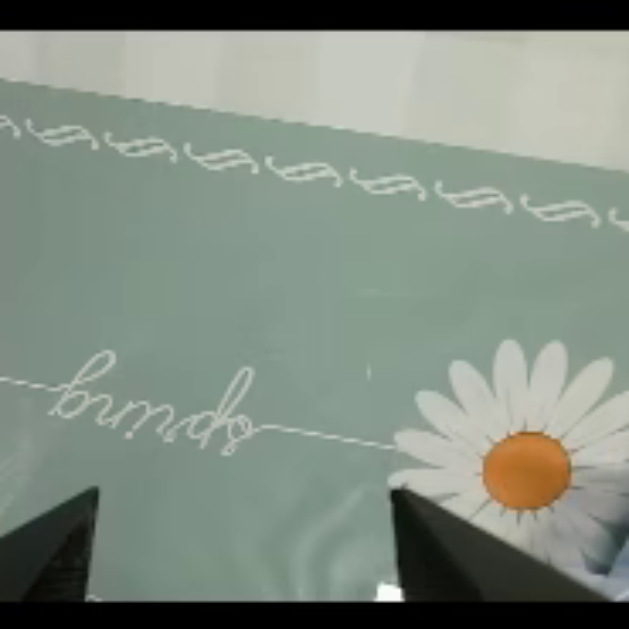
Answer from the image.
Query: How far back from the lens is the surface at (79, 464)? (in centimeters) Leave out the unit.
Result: 36.3
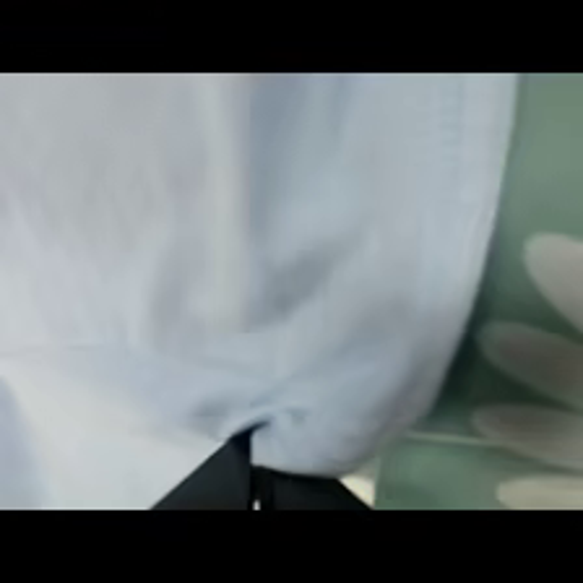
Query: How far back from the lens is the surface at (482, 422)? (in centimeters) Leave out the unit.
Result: 13.8
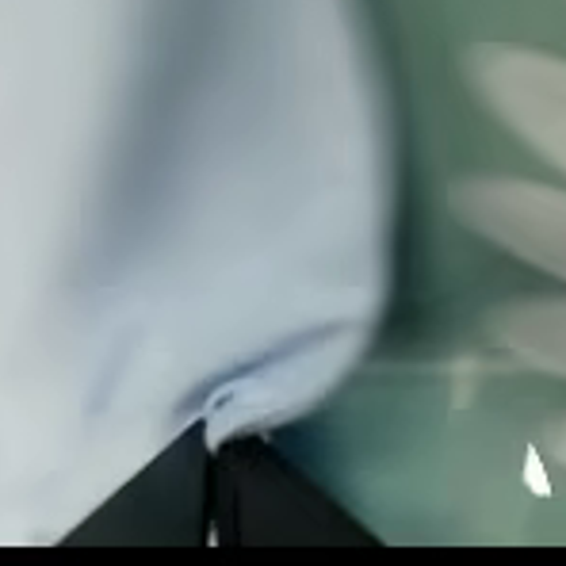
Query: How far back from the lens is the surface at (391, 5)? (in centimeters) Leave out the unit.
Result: 12.5
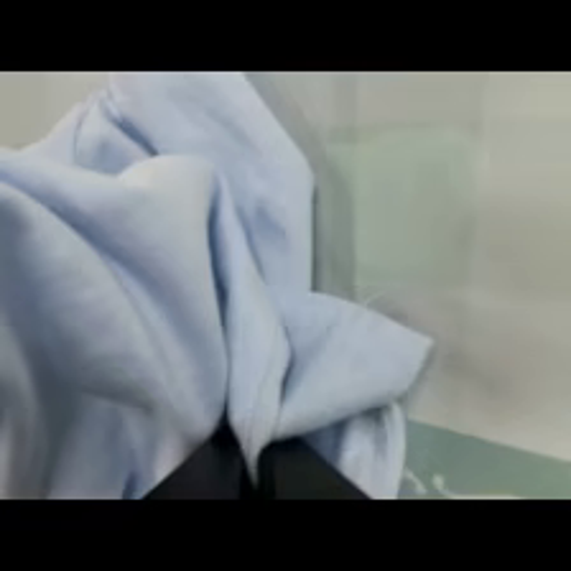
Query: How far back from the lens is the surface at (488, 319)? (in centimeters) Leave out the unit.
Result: 14.2
